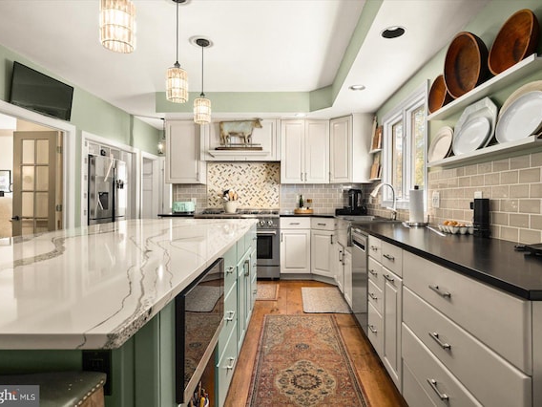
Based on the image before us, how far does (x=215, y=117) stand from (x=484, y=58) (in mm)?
3558

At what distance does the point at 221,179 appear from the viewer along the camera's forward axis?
17.4 ft

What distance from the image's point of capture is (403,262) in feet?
5.83

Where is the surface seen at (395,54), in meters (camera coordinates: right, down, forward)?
(1.01, -1.20, 2.69)

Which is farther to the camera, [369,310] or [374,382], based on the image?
[369,310]

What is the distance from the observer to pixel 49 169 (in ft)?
14.3

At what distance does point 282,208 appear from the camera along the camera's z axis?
522cm

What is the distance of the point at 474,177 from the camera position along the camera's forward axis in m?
2.11

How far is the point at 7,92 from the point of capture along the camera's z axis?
3325 mm

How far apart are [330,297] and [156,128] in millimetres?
4968

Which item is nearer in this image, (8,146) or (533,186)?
(533,186)

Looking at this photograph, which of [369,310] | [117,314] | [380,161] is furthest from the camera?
[380,161]

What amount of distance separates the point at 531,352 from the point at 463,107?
1737mm

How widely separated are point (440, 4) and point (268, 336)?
2.62 m

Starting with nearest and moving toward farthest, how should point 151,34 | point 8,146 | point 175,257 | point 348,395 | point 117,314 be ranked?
1. point 117,314
2. point 175,257
3. point 348,395
4. point 151,34
5. point 8,146

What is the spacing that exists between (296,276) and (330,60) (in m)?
2.86

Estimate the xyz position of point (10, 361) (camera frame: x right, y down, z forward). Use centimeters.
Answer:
(-56, 34, 74)

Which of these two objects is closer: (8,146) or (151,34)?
(151,34)

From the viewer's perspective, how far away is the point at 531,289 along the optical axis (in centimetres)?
85

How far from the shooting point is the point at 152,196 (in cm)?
672

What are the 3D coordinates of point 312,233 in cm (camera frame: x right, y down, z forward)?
(58, 42, 469)

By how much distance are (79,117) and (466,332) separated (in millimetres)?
4794

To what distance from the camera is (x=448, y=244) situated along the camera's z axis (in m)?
1.70
